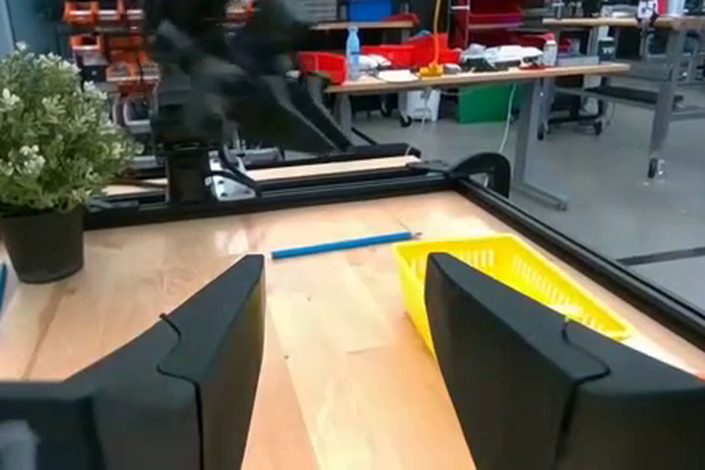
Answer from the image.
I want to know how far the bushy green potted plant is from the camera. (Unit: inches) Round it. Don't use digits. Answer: seventeen inches
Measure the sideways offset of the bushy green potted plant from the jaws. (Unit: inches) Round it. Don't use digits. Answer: left: nine inches
